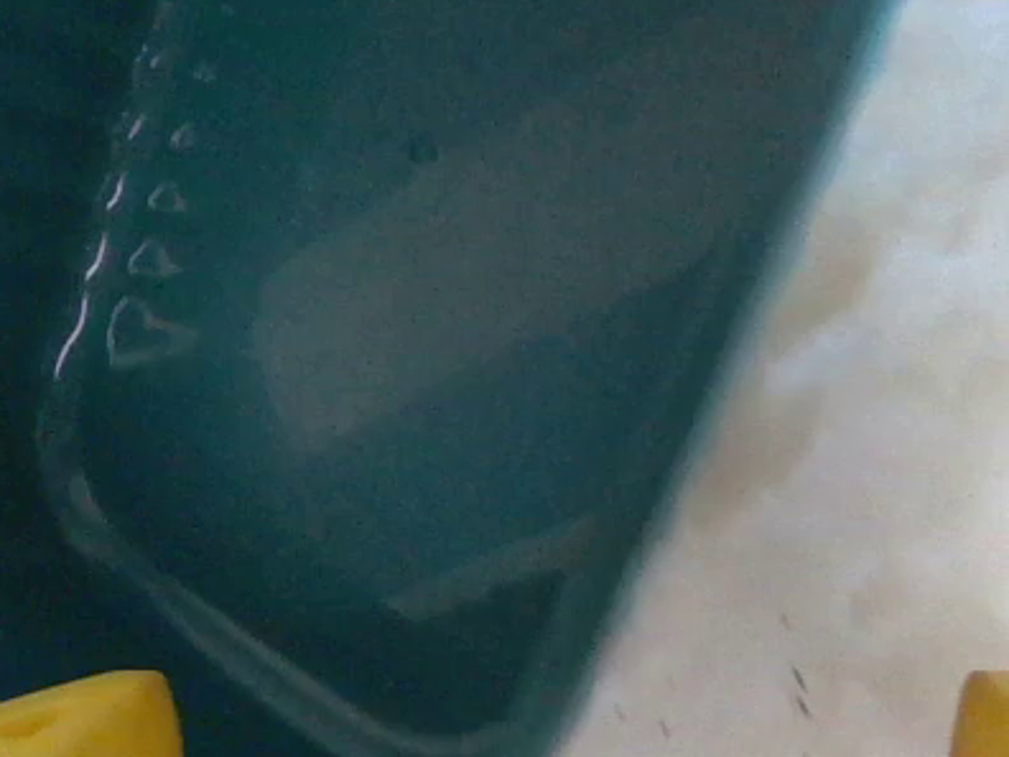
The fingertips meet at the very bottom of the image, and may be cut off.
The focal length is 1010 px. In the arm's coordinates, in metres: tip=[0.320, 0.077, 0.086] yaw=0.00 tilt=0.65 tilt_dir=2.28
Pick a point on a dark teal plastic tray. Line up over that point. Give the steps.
Dark teal plastic tray: at (296, 128)
Going straight down, the gripper lands at: (769, 575)
Offset right in the image ≈ -0.090 m
Offset up in the image ≈ 0.080 m
Image right, in the arm's axes = (cos(yaw), sin(yaw)) = (cos(0.00), sin(0.00)) = (1.000, 0.000)
Image up, in the arm's axes = (-sin(yaw), cos(yaw)) = (0.000, 1.000)
Move = offset right · image right + offset up · image up = -0.090 · (1.000, 0.000) + 0.080 · (0.000, 1.000) = (-0.090, 0.080) m
Goal = tip + move = (0.320, 0.077) + (-0.090, 0.080) = (0.230, 0.157) m
Distance to move = √((-0.090)² + 0.080²) = 0.120 m
Lined up before the move (within 0.02 m)? 0.120 ≥ 0.02, so no
